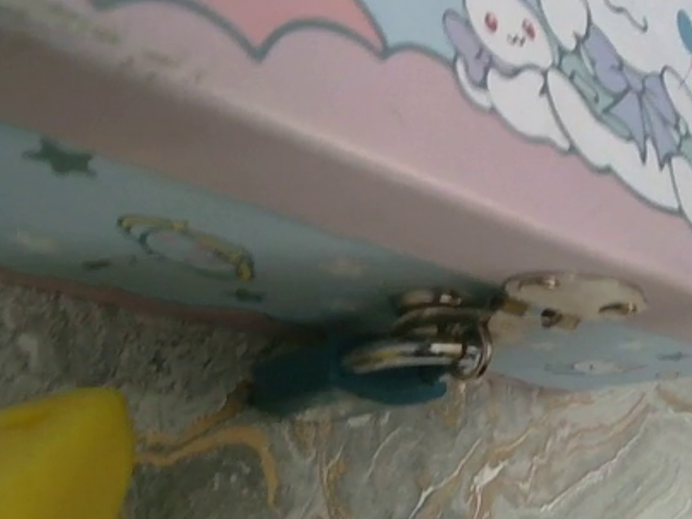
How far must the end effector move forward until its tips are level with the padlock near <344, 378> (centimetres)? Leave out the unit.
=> 1.1
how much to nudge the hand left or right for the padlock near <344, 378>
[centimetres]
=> left: 1.2
